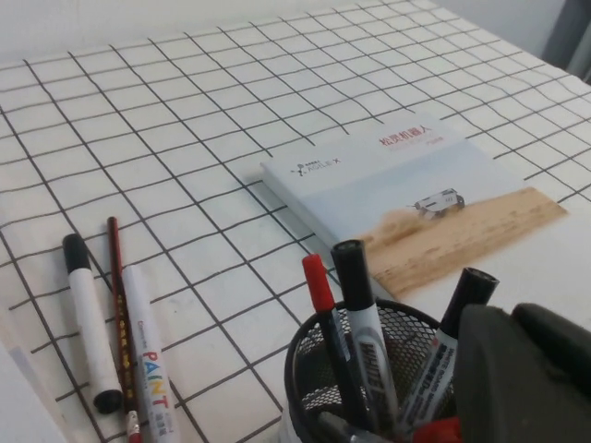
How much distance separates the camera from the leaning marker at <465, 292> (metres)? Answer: 0.245 m.
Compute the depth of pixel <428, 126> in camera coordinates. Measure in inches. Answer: 22.5 in.
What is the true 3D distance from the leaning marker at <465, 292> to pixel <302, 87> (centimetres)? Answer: 44.1 cm.
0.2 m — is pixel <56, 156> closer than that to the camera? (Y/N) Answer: N.
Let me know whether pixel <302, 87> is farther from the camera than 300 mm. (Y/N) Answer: Y.
